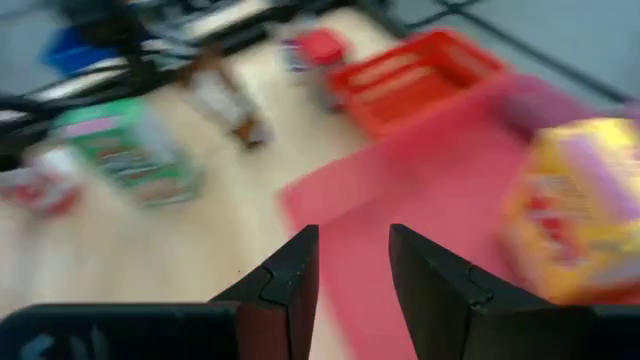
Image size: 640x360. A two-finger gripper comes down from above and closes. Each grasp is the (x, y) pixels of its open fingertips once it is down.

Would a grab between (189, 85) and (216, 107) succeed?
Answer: Yes

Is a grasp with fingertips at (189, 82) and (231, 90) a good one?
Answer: Yes

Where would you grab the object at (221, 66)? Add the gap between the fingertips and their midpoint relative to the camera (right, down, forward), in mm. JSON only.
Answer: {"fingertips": [[190, 113], [236, 59]], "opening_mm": 88, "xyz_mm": [-115, -105, 345]}

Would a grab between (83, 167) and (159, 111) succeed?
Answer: Yes

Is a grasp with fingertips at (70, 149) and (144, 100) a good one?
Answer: No

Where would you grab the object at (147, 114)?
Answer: [[75, 158], [160, 115]]

